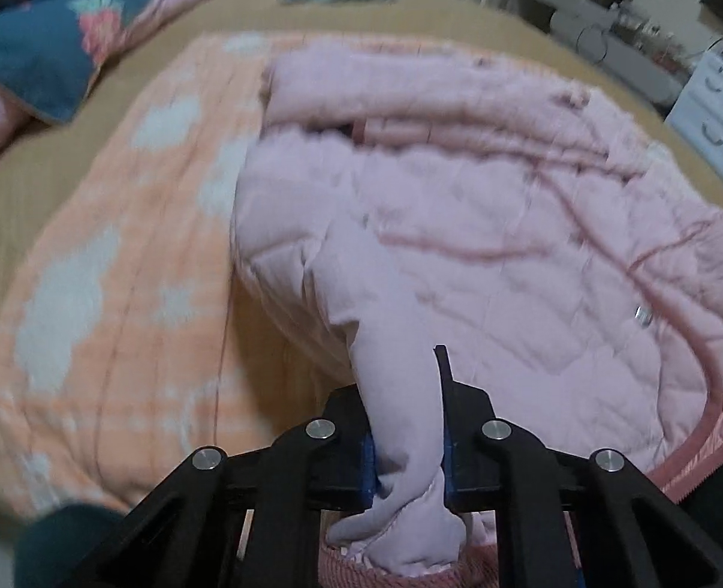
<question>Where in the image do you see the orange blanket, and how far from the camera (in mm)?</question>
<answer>(x=126, y=272), 237mm</answer>
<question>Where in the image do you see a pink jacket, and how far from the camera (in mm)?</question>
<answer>(x=497, y=248), 252mm</answer>
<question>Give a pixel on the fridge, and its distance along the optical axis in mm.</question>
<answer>I can't answer that: there isn't a fridge in the photo.</answer>
